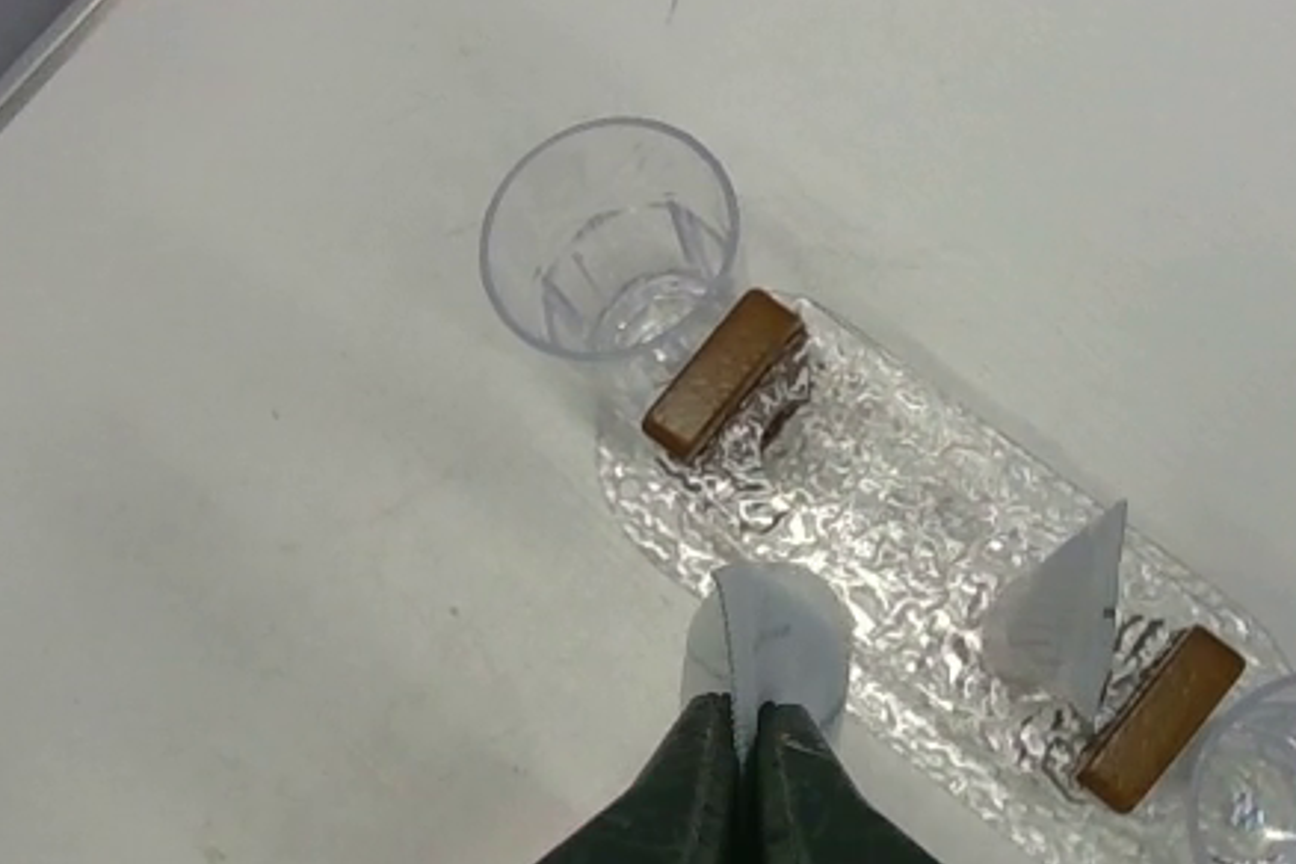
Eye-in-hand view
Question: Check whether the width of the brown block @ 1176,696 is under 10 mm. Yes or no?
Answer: No.

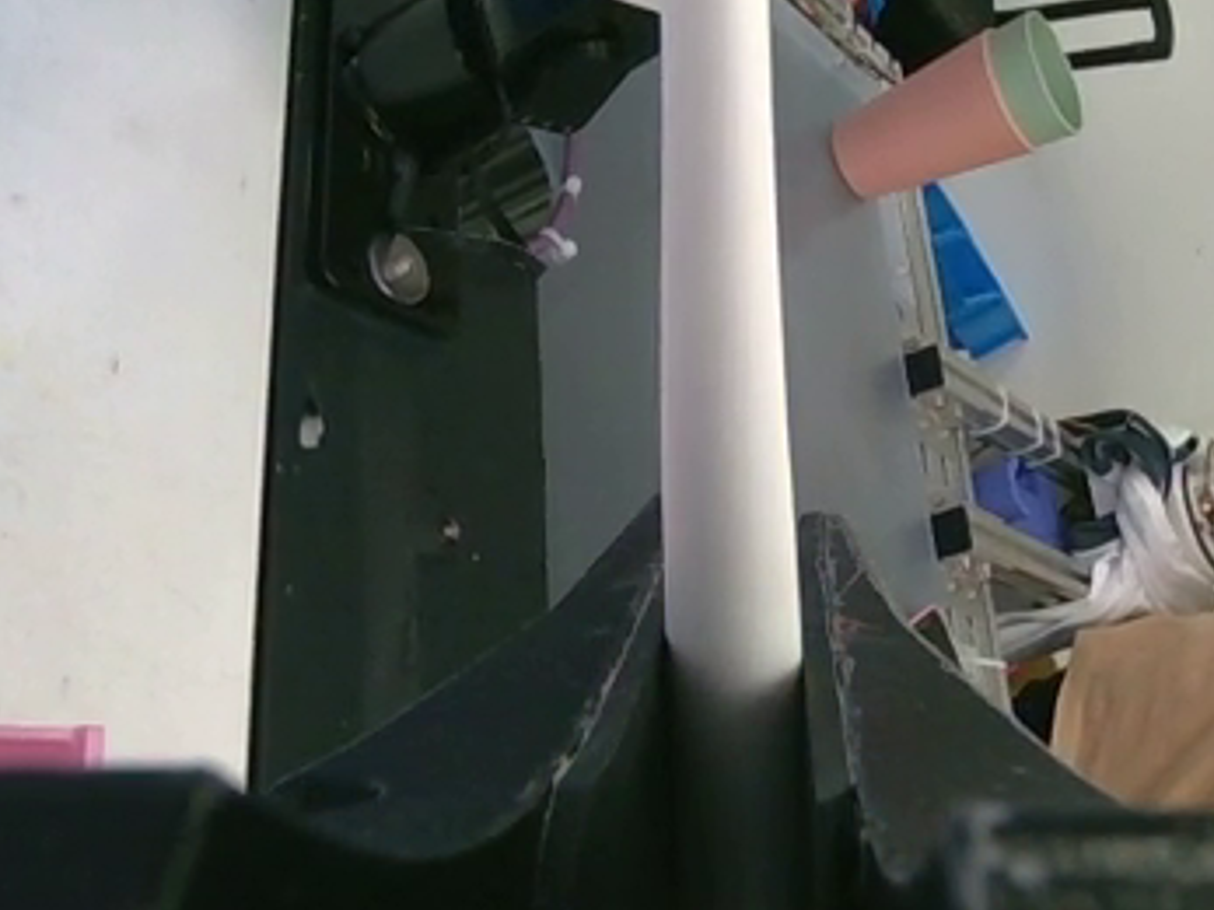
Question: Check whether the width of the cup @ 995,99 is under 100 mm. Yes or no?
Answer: Yes.

